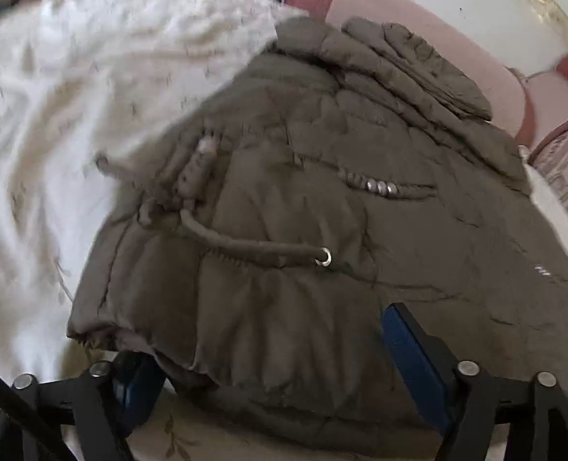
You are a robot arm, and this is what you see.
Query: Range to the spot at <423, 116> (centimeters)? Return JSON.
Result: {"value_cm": 33.6}
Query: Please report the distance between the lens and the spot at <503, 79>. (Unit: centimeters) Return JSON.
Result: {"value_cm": 60.8}
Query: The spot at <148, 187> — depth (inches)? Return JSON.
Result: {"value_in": 4.6}
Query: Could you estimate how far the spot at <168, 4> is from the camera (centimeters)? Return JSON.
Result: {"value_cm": 39.3}
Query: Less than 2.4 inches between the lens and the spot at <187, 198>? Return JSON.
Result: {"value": false}
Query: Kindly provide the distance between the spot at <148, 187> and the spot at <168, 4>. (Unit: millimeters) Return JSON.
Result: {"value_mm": 497}
